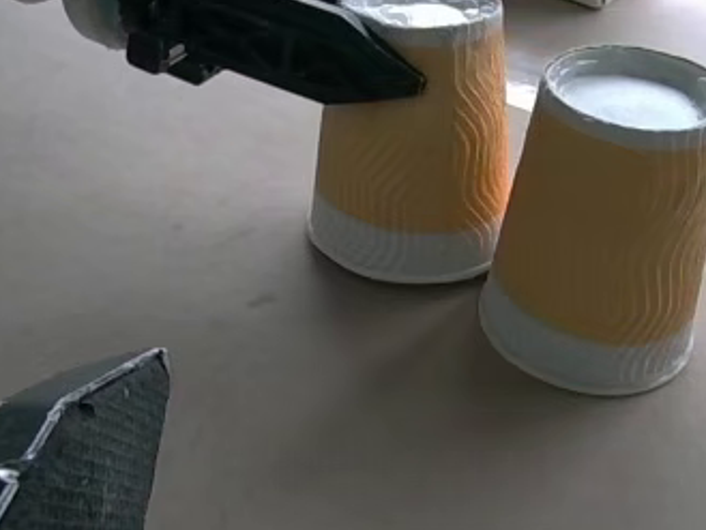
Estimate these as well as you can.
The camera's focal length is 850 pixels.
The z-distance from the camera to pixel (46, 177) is 34.6 cm.
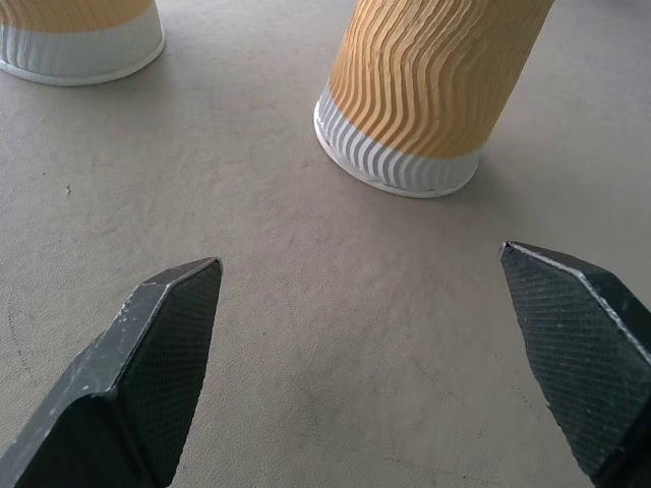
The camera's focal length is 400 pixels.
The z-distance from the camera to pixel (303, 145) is 17.9 cm.
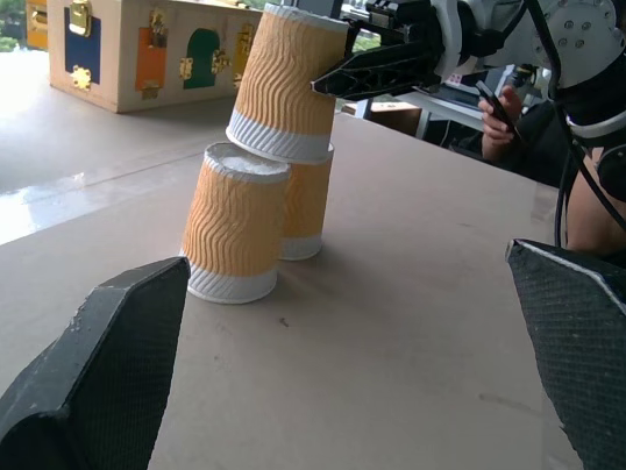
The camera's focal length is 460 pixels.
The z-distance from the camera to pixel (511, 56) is 35.5 cm.
